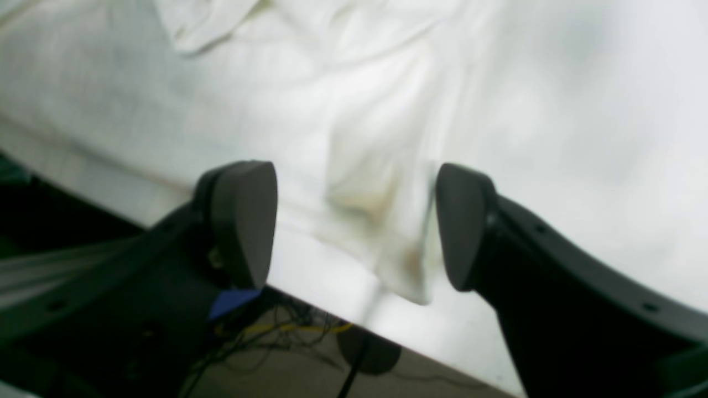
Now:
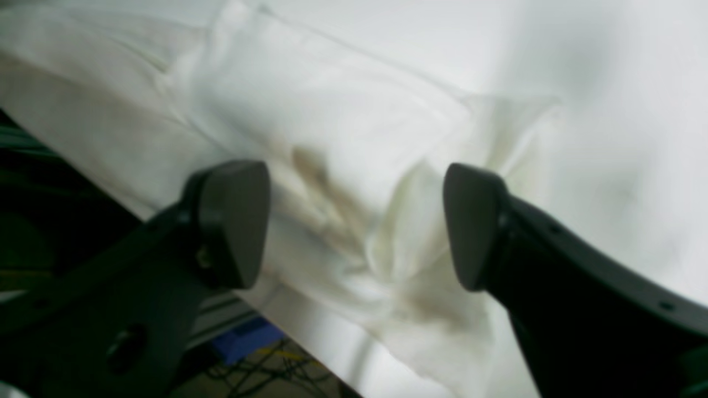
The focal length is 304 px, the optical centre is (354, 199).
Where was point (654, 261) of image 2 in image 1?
[520, 99]
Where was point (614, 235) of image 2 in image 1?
[482, 84]
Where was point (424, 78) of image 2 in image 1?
out of view
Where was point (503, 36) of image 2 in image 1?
out of view
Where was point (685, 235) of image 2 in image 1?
[544, 67]
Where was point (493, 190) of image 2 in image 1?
on the gripper
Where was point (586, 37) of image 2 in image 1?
out of view
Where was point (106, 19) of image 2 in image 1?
out of view
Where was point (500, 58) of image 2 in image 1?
out of view
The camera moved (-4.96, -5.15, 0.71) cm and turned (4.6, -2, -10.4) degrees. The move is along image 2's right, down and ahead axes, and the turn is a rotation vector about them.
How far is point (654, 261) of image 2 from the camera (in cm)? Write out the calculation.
Match in image 1: (520, 99)
Lens distortion: small
With the camera's turn undone = (520, 99) rotated by (-4.6, 2, 10.4) degrees = (544, 156)
Parallax in x = 544 − 654 = -110 px
Pixels from centre = 544 − 354 = 190 px
Depth = (focal length × move right − pixels from centre × move ahead) / parallax = (304 × (-4.96) − 190 × 0.71) / (-110) = (-1507.84 − 134.9) / (-110) = -1642.74 / (-110) = 14.9 cm
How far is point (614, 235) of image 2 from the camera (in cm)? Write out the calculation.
Match in image 1: (482, 84)
Lens distortion: small
With the camera's turn undone = (482, 84) rotated by (-4.6, 2, 10.4) degrees = (508, 135)
Parallax in x = 508 − 614 = -106 px
Pixels from centre = 508 − 354 = 154 px
Depth = (focal length × move right − pixels from centre × move ahead) / parallax = (304 × (-4.96) − 154 × 0.71) / (-106) = (-1507.84 − 109.34) / (-106) = -1617.18 / (-106) = 15.3 cm
